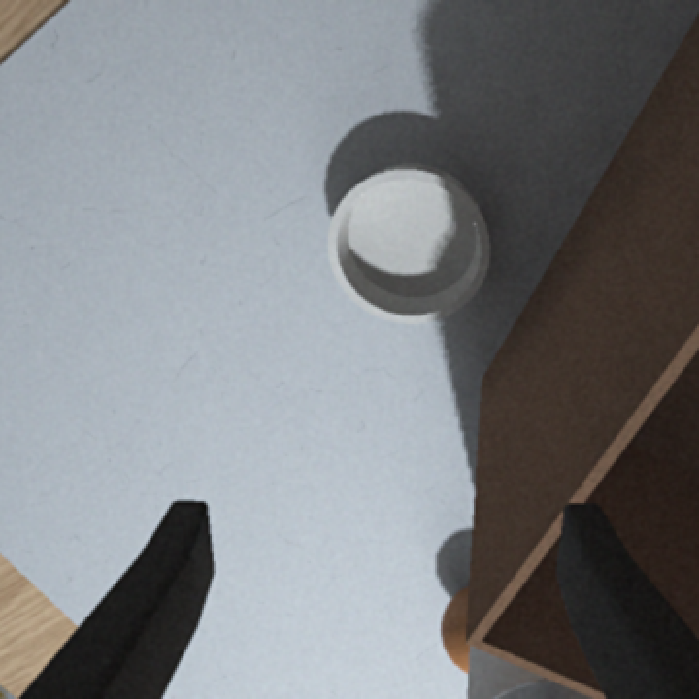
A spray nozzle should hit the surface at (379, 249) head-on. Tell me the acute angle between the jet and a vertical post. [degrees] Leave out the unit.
0
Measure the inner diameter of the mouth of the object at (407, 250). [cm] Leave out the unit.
5.1
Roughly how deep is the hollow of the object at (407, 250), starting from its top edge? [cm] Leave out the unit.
1.2
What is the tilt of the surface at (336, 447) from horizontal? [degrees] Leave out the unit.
0
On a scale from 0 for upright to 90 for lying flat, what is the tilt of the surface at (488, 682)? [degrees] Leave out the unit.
0
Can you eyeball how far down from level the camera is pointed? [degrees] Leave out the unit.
60
